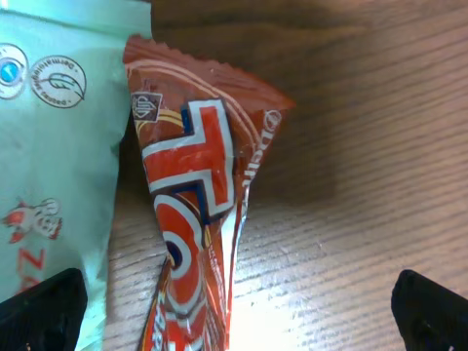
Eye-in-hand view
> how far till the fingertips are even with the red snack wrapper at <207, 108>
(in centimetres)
1.8 centimetres.
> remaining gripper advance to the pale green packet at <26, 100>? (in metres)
0.017 metres.
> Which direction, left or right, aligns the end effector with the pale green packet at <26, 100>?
Left.
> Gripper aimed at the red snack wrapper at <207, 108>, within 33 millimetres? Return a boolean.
False
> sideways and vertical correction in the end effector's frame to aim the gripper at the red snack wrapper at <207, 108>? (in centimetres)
Left by 0.7 centimetres; up by 5.0 centimetres.
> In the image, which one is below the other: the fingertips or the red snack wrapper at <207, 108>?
The fingertips.
